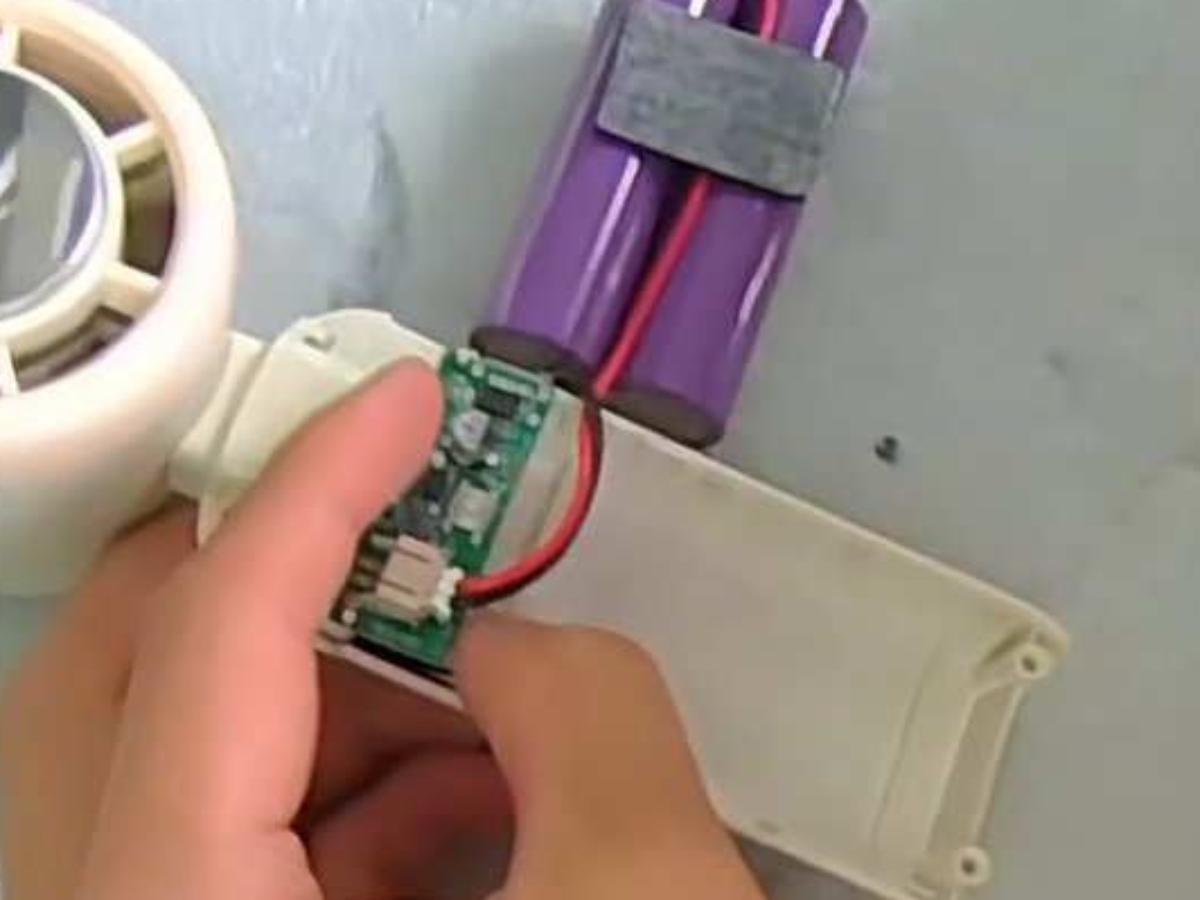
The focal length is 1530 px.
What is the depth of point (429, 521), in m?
0.18
